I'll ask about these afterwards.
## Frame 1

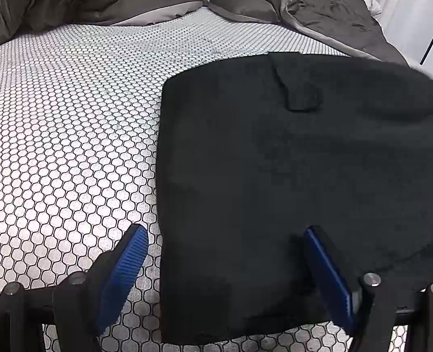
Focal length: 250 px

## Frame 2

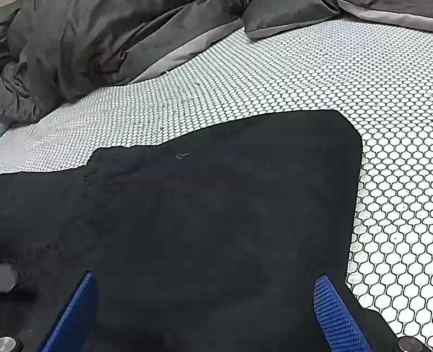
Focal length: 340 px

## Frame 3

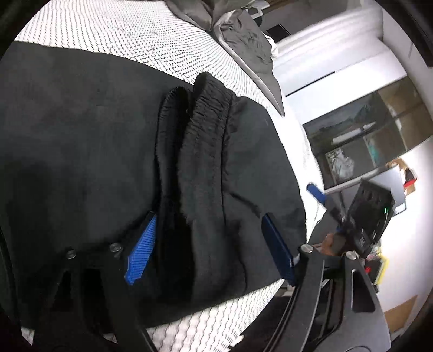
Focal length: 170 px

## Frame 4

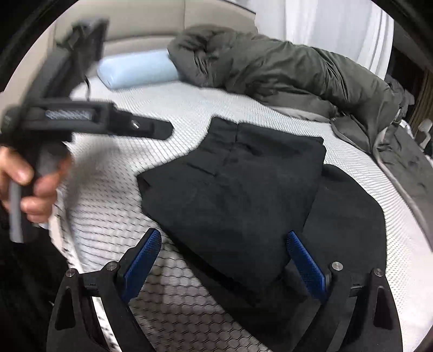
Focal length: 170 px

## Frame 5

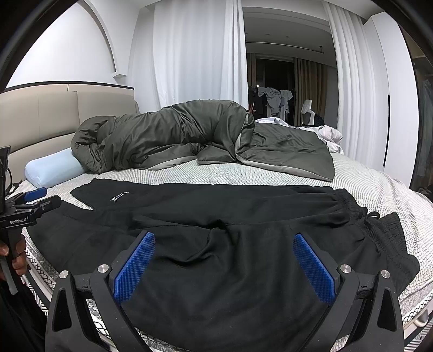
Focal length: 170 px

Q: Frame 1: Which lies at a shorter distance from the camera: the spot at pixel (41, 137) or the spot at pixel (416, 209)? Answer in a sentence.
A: The spot at pixel (416, 209) is nearer.
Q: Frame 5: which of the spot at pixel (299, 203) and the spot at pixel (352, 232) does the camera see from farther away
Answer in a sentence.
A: The spot at pixel (299, 203) is more distant.
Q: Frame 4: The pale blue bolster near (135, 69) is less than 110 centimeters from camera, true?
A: yep
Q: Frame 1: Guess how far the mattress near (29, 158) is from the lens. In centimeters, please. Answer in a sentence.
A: I'd say 16.0 centimeters.
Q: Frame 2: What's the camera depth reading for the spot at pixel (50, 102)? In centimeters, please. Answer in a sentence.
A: The depth is 74.1 centimeters.
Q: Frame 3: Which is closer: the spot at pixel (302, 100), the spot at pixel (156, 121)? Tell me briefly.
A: Going with the spot at pixel (156, 121).
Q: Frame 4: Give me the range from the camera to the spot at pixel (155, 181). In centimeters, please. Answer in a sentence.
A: The spot at pixel (155, 181) sits about 16.7 centimeters away.
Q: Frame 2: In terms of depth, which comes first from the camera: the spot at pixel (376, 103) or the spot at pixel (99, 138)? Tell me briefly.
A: The spot at pixel (376, 103), it seems.
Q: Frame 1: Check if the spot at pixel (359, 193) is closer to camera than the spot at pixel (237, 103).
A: yep
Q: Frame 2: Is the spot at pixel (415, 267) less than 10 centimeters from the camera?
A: nope
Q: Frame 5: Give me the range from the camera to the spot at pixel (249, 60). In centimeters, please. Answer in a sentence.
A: It's 307.7 centimeters away.
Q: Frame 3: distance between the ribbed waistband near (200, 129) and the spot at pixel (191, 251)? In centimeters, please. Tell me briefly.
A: Somewhere around 10.0 centimeters.
